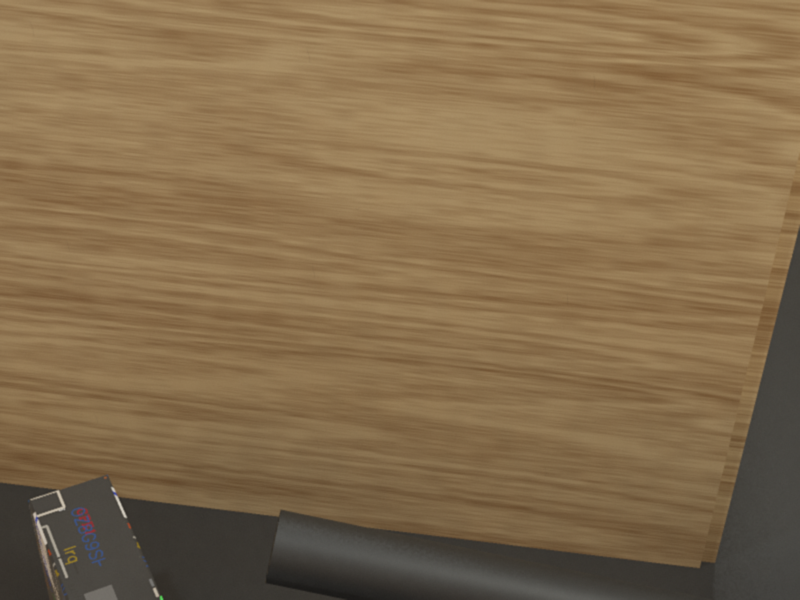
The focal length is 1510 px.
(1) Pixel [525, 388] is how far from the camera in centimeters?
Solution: 53.0
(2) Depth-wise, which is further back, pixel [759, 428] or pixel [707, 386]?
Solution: pixel [759, 428]
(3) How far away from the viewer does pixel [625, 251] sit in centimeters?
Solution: 48.4
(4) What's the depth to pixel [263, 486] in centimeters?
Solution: 58.5
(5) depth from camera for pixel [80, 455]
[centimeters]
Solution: 58.8
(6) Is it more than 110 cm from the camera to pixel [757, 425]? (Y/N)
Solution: N
